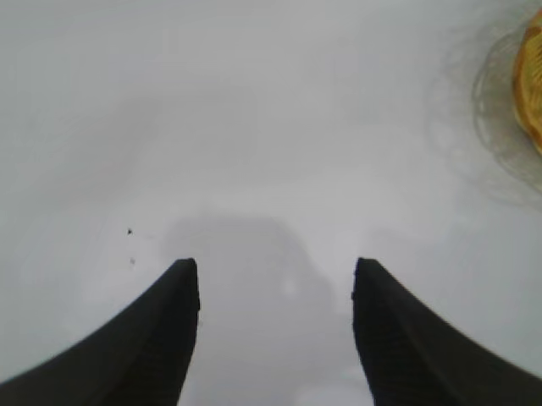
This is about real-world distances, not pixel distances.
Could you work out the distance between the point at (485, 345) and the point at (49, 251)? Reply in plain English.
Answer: Between the point at (485, 345) and the point at (49, 251), the distance is 11 inches.
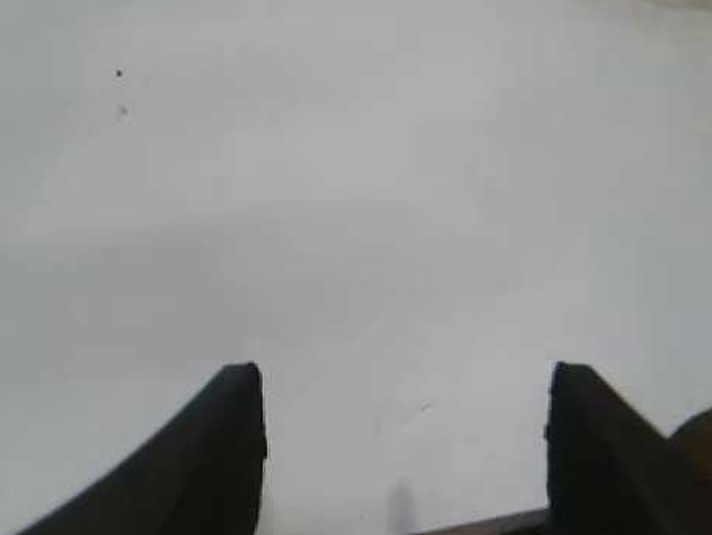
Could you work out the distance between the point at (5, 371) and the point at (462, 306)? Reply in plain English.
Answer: Between the point at (5, 371) and the point at (462, 306), the distance is 7 inches.
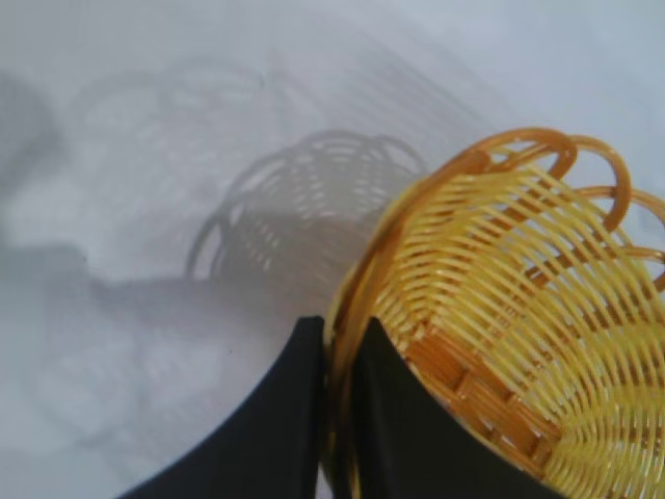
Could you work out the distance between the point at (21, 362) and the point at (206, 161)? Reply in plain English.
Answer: Between the point at (21, 362) and the point at (206, 161), the distance is 3 inches.
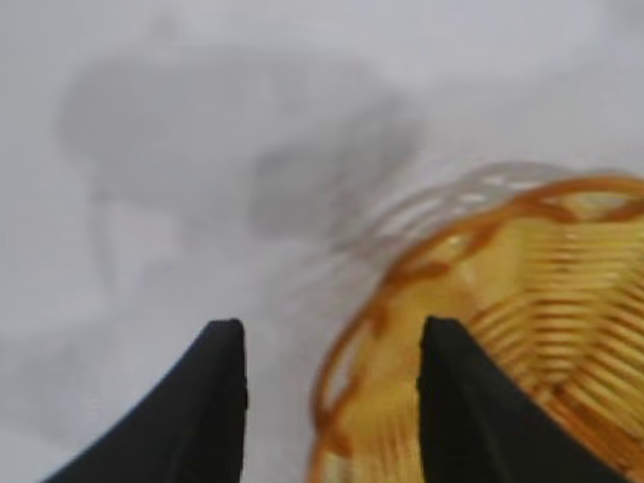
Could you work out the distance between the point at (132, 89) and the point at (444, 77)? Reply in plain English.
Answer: Between the point at (132, 89) and the point at (444, 77), the distance is 3 inches.
